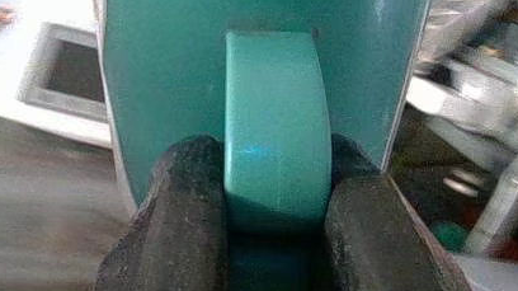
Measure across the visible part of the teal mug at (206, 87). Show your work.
Physical size: about 7.2 cm
Opposite edges: (101, 59), (392, 137)
Apparent size = sqrt((392 - 101)^2 + (137 - 59)^2) = 301 px
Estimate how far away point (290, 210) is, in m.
0.07
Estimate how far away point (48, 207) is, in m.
0.36
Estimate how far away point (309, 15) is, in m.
0.09
